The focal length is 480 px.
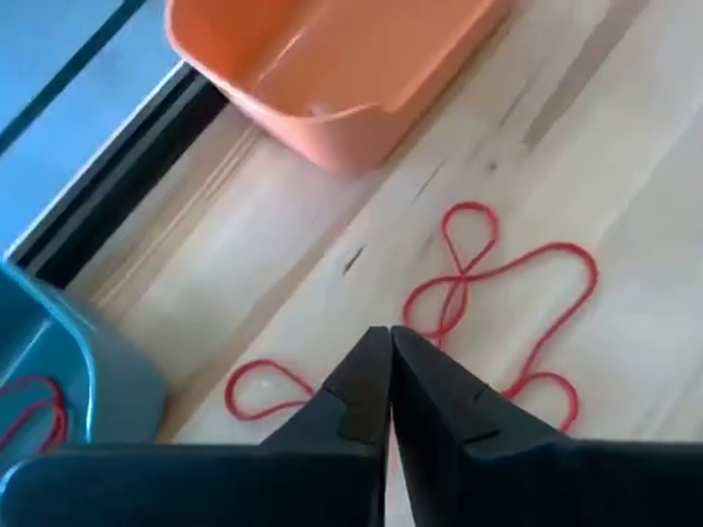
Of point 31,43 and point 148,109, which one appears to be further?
point 31,43

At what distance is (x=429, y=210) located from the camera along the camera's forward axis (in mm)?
206

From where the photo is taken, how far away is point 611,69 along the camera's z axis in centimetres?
20.9

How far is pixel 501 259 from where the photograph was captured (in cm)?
19.4

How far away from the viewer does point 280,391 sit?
0.196m

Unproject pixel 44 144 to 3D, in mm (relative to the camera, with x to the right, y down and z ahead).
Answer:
(-927, -360, 1421)

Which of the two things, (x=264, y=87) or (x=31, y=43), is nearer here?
(x=264, y=87)

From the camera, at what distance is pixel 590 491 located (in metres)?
0.036

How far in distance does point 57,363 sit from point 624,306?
0.243 m

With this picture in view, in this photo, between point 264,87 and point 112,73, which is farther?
point 112,73

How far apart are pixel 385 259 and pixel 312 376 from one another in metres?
0.058

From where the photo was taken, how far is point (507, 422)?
6.3 centimetres

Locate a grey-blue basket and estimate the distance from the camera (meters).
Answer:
(18,352), 0.219 meters

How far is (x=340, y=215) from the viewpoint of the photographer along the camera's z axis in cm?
21.4

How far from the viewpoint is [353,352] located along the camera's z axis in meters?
0.090

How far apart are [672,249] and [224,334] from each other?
0.185m

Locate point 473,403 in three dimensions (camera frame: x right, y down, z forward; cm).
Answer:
(1.8, 2.0, 6.9)

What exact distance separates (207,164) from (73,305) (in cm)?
9.0
